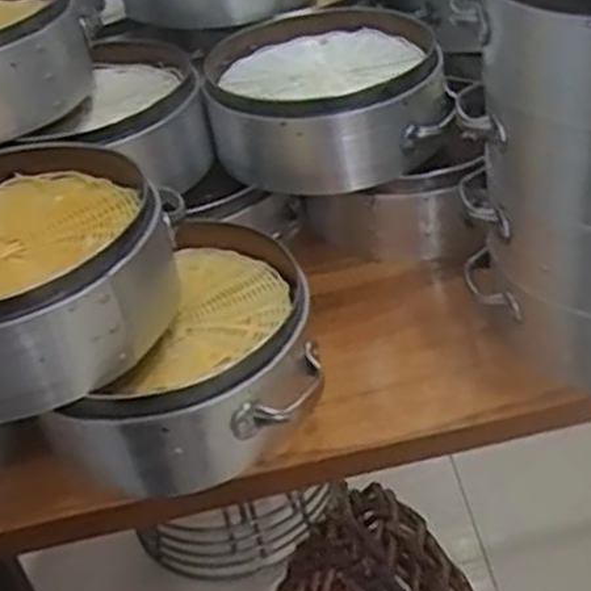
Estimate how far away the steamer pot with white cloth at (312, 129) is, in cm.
72.6
